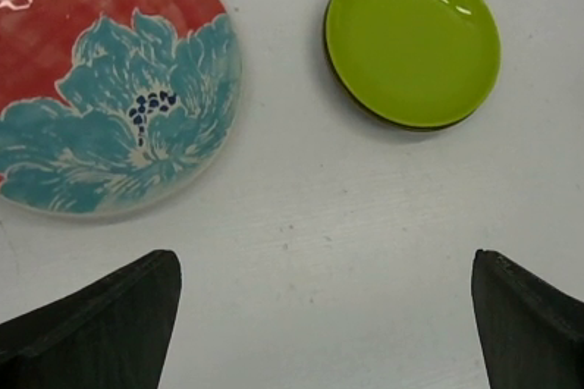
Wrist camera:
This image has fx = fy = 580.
In the camera image, does the teal flower at (x=151, y=96) fail to be on the gripper's left?
A) yes B) no
-> B
Pulling the teal flower at (x=151, y=96) to centre it in the picture: is the trailing edge its right or left side?
A) left B) right
-> A
